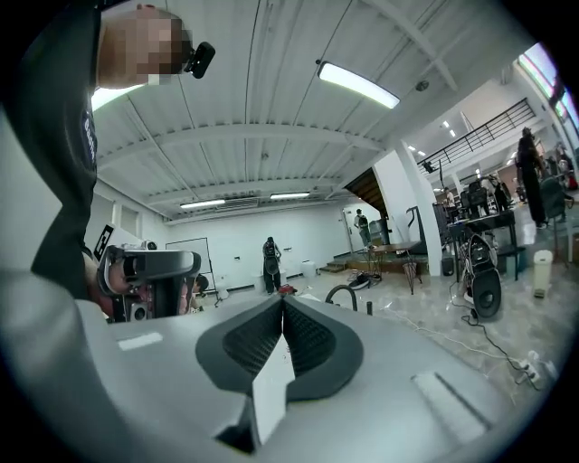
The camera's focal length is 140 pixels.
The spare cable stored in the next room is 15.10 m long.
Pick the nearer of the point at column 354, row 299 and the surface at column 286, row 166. the point at column 354, row 299
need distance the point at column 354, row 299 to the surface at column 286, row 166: approximately 3.09 metres
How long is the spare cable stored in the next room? The spare cable is 15.10 m long.
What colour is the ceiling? White
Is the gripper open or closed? The gripper looks closed, with its finger tips together.
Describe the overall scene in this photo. A wide fisheye view shows a large indoor workspace with bright ceiling lights and a shiny floor. A person in dark clothing stands close to the camera on the left, and other figures are visible further back. Tables, chairs and equipment with cables are on the right, below an upper level with a railing.
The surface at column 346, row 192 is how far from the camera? approximately 5.26 metres
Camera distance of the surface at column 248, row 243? approximately 4.70 metres
